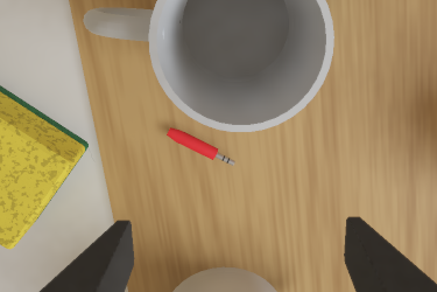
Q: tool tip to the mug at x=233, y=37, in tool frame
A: Roughly 0.00 meters left, 0.04 meters up and 0.15 meters forward.
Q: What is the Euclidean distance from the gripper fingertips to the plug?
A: About 0.15 meters from the plug.
